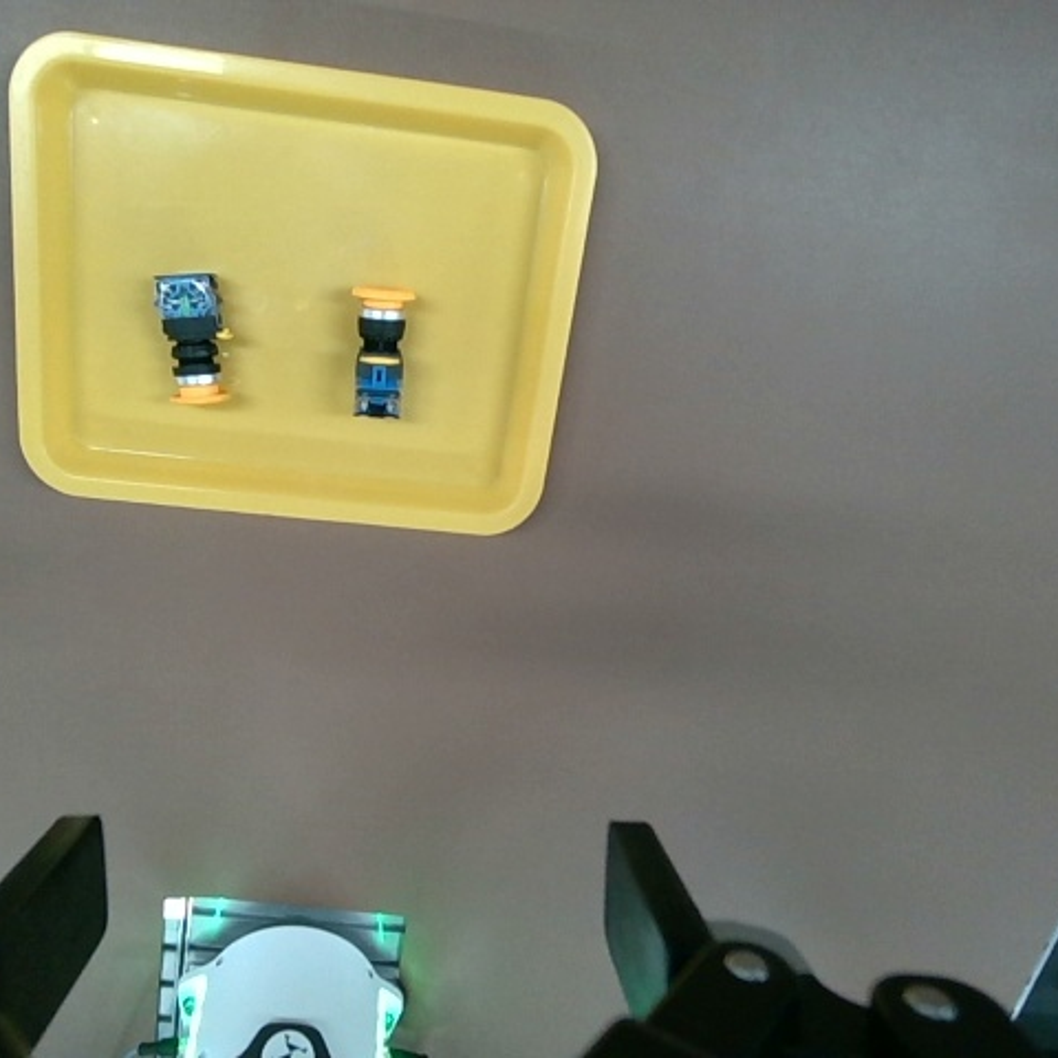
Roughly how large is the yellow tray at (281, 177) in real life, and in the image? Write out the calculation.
Physical size ≈ 33.2 cm
Opposite edges: (16, 256), (567, 330)
Size in the image = √((567 - 16)² + (330 - 256)²) = 556 px
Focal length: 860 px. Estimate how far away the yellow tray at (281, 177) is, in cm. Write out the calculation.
Depth = focal length × physical size / size in the image = 860 × 33.2 / 556 = 51.4 cm
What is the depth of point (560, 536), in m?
0.601
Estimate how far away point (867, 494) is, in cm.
60.3
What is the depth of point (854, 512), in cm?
60.7
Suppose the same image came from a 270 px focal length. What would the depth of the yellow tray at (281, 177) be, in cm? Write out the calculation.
Depth = focal length × physical size / size in the image = 270 × 33.2 / 556 = 16.1 cm
